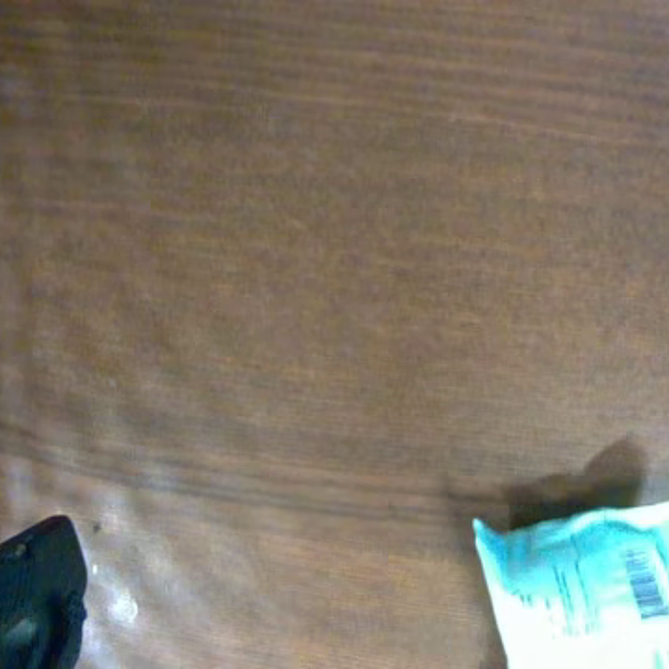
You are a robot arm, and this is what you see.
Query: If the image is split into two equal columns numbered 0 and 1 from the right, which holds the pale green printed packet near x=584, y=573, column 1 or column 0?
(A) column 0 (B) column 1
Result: A
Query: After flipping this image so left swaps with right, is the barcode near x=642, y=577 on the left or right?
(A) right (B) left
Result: B
